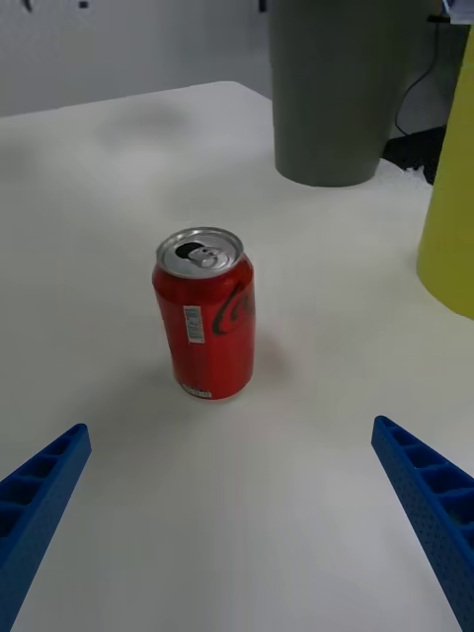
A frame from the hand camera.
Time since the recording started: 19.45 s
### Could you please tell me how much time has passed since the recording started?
19.45 s have passed since the recording started.

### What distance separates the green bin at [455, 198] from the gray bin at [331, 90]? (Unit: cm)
24.5

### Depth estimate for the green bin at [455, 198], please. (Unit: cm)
33.5

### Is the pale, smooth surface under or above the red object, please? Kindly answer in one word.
Under

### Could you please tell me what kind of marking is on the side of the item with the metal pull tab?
dark cursive lettering

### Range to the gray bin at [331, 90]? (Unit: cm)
48.2

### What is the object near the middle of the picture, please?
a red soda can

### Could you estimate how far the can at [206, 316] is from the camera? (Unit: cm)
23.9

